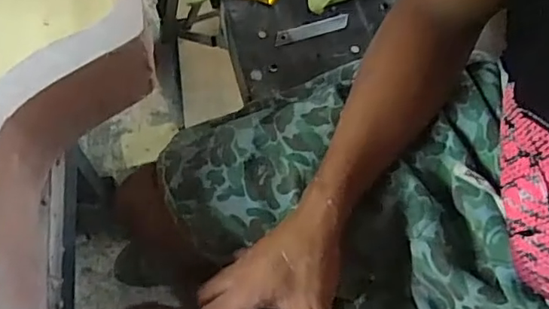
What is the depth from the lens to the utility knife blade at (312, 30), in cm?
72.9
